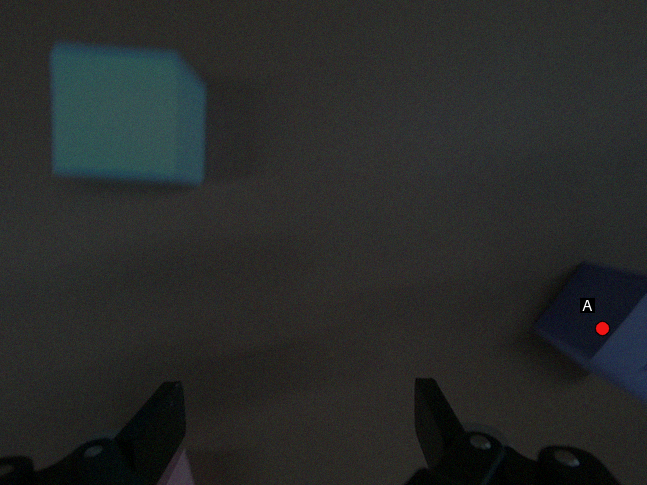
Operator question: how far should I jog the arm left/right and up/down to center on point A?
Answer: right: 17.2 centimeters; up: 0.3 centimeters
